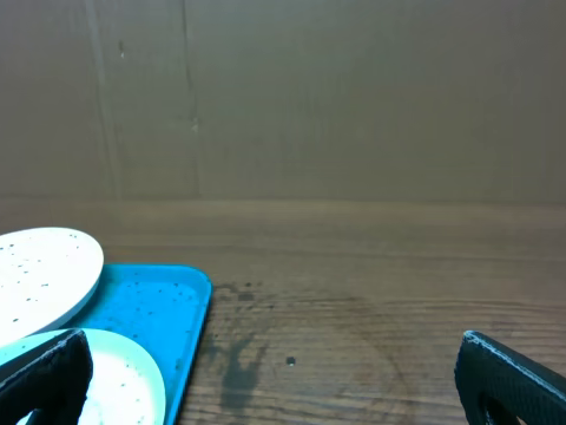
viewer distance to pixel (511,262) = 46.0 centimetres
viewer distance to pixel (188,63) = 55.7 centimetres
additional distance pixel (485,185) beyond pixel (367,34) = 8.1 centimetres
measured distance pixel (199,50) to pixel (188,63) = 2.6 centimetres
